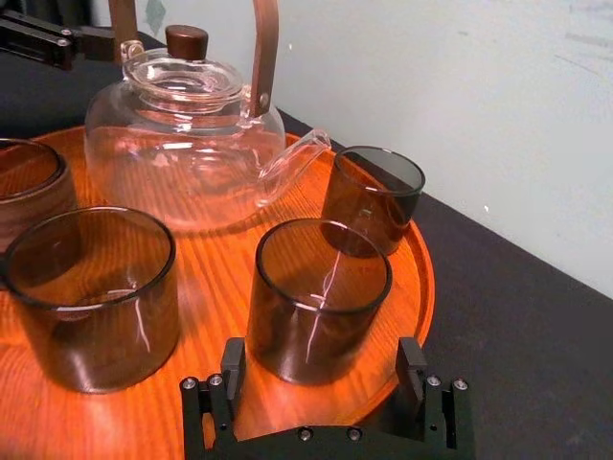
Input: Estimate depth: the spot at pixel (524,19). I need it in centimeters.
Output: Approximately 28.8 centimeters.
Input: How far does the spot at pixel (283,256) lie from the point of view of this shot? I need it in centimeters.
Output: Approximately 20.8 centimeters.
Input: Which of the spot at pixel (561,151) and the spot at pixel (152,224) is at the front, depth-wise?
Output: The spot at pixel (152,224).
